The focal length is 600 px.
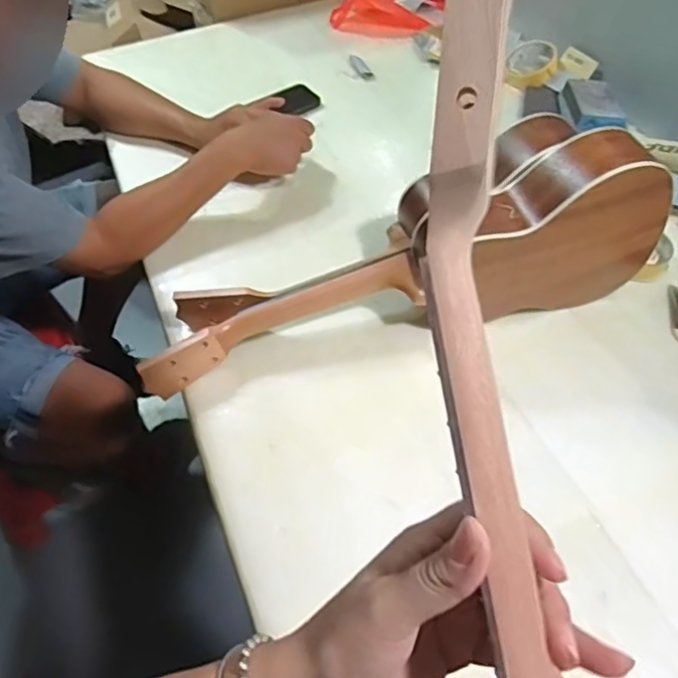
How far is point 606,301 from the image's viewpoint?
0.72 meters

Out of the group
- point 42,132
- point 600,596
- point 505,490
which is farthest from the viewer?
point 42,132

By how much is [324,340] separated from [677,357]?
0.40 metres

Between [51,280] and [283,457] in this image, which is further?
[51,280]

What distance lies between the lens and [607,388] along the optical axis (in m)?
0.68

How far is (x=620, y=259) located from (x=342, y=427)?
36.9cm

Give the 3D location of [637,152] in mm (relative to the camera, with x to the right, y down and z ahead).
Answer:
(292, -183, 586)

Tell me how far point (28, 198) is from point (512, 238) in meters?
0.56

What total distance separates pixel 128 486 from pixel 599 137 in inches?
47.84

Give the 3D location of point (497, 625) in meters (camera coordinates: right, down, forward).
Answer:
(0.058, 0.105, 0.220)

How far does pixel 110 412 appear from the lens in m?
0.94

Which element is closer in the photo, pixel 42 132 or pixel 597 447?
pixel 597 447

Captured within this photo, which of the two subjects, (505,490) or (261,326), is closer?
(505,490)

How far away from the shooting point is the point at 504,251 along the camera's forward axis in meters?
0.61

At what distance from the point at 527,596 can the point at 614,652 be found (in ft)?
0.14

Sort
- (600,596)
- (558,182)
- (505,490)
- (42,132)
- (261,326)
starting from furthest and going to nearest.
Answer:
(42,132) → (261,326) → (558,182) → (600,596) → (505,490)

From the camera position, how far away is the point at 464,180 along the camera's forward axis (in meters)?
0.20

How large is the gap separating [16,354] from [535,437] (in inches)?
29.53

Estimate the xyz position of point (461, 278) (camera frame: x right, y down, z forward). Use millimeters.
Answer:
(45, -23, 222)

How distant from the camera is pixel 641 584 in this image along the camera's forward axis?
0.56 meters

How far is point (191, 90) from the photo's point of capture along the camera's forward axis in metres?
1.04

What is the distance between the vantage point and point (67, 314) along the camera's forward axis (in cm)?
122.5

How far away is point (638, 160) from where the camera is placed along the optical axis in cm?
58.0
